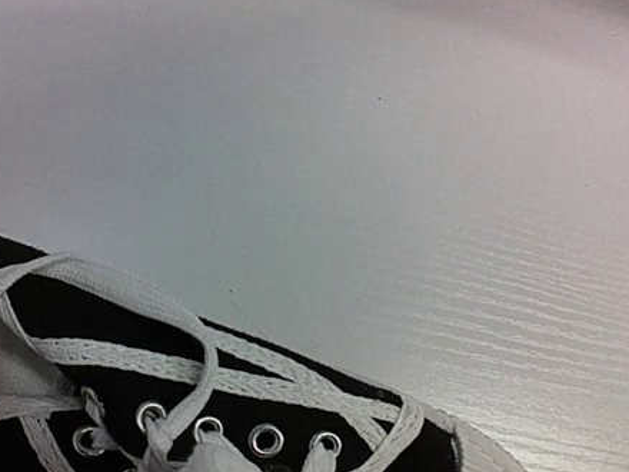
Prompt: How far does the camera sit from the spot at pixel x=137, y=329?
[A] 11cm
[B] 18cm
Response: [A] 11cm

Prompt: is the spot at pixel x=362, y=465 behind the spot at pixel x=513, y=369 depth-wise
[A] No
[B] Yes
Response: [A] No

Prompt: The spot at pixel x=355, y=85 and the spot at pixel x=69, y=348: which one is nearer to the camera?
[A] the spot at pixel x=355, y=85
[B] the spot at pixel x=69, y=348
Response: [B] the spot at pixel x=69, y=348

Prompt: Check whether the distance from the camera to the spot at pixel x=352, y=195 is below 44cm.
[A] No
[B] Yes
Response: [B] Yes

Prompt: Estimate how far from the lens the spot at pixel x=615, y=76 is.
[A] 27cm
[B] 157cm
[C] 49cm
[D] 88cm
Response: [A] 27cm

Prompt: What is the distance between the spot at pixel x=137, y=329 and the spot at pixel x=355, y=85, measured point to point?
[A] 31cm
[B] 17cm
Response: [B] 17cm

